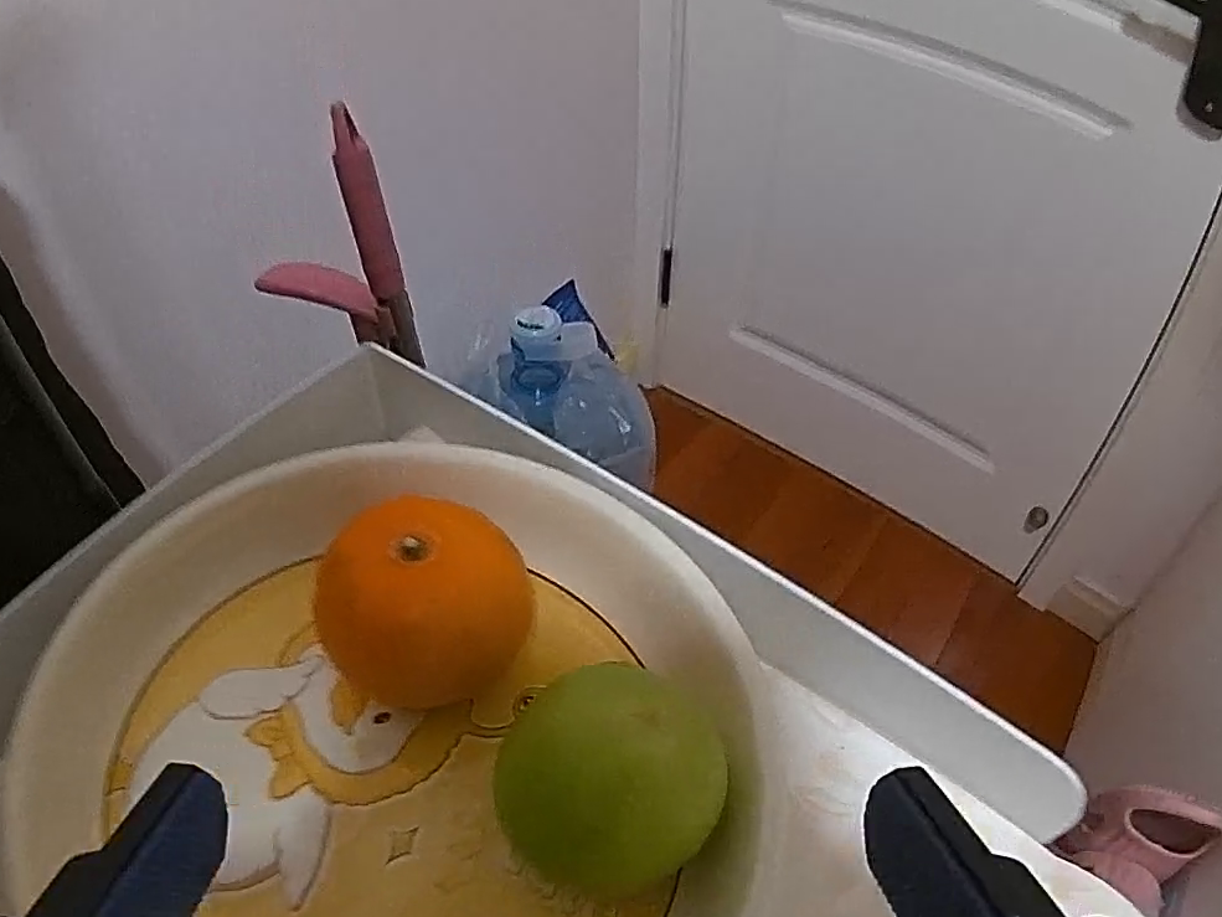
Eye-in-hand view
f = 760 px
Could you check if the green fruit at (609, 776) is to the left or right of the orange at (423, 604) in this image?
right
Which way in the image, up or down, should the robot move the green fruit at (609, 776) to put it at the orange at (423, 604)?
up
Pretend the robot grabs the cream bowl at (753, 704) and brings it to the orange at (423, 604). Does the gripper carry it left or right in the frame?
left
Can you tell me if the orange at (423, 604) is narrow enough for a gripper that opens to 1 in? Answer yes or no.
no
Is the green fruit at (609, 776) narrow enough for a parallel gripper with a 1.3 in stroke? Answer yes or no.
no
